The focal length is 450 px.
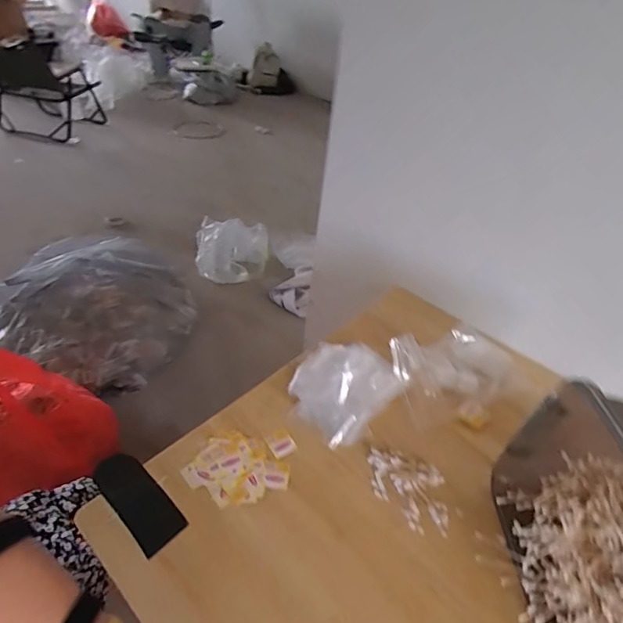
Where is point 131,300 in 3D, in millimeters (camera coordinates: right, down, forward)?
(-598, -35, 1510)

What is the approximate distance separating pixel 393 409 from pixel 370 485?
0.470ft

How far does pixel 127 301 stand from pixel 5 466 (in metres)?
0.65

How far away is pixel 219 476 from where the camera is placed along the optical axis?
2.204 feet

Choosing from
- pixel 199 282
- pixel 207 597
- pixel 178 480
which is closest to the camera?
pixel 207 597

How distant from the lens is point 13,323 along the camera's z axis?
4.834 ft

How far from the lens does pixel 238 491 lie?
2.158 feet

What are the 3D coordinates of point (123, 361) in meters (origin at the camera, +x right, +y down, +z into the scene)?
(-0.578, 0.153, 1.393)

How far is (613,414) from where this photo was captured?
0.52 m

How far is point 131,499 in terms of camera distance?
25.35 inches

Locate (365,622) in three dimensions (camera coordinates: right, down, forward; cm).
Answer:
(6.4, 36.9, 53.7)

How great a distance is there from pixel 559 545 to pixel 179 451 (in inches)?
21.34

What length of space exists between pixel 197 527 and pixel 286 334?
1149 millimetres

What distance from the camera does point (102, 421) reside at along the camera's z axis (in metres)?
1.09

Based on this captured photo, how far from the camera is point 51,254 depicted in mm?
1523

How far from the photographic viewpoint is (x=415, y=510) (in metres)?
0.65

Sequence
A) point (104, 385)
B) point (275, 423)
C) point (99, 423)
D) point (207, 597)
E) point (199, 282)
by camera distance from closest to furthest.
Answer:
point (207, 597) < point (275, 423) < point (99, 423) < point (104, 385) < point (199, 282)

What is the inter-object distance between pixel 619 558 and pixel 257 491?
18.42 inches

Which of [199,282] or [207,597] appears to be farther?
[199,282]

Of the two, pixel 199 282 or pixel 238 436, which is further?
pixel 199 282

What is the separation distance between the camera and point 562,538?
592mm

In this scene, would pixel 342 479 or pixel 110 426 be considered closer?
pixel 342 479

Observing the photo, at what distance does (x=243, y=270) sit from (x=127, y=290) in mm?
533
